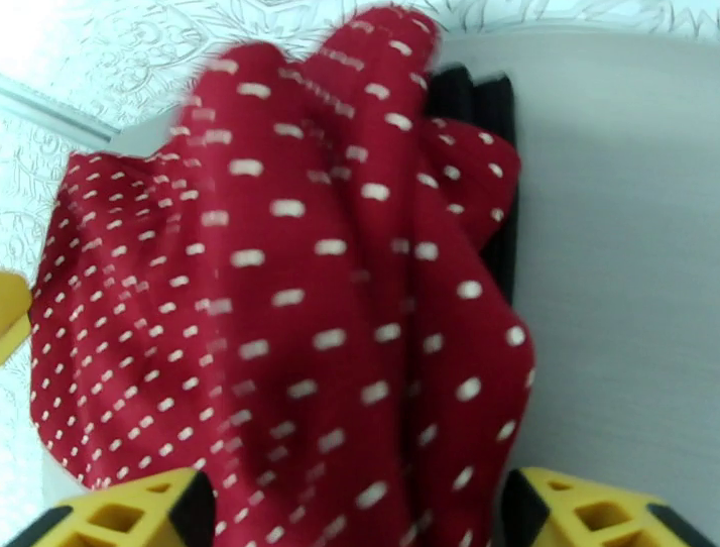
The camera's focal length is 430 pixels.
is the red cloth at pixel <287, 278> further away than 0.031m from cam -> yes
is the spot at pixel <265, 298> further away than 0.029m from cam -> yes
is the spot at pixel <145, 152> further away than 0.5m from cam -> no
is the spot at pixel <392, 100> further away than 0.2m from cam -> no
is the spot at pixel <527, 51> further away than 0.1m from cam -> yes
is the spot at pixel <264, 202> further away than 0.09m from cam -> no
